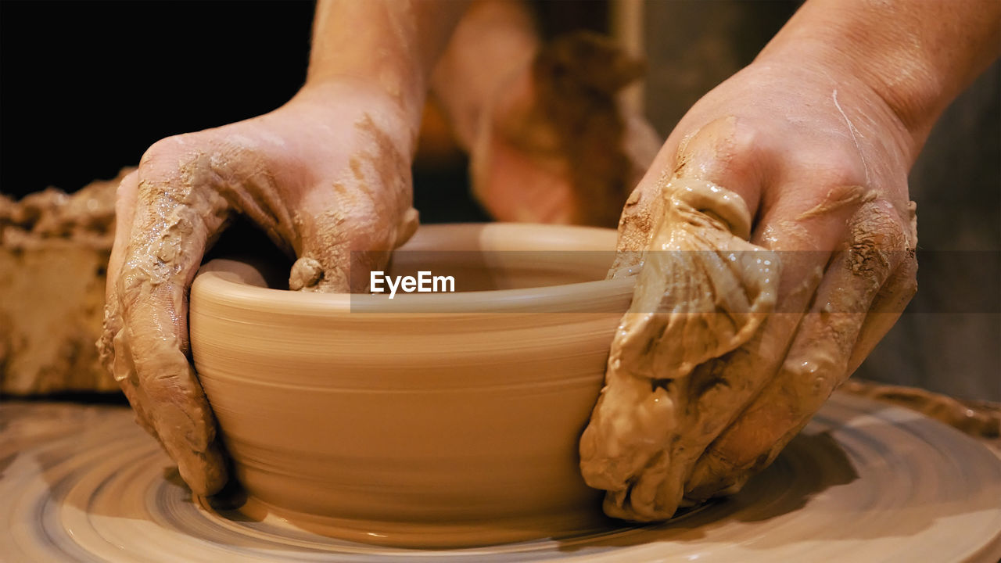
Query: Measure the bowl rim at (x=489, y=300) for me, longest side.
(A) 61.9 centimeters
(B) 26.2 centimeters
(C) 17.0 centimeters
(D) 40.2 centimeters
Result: C
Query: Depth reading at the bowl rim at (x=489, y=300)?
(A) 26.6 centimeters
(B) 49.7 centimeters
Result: B
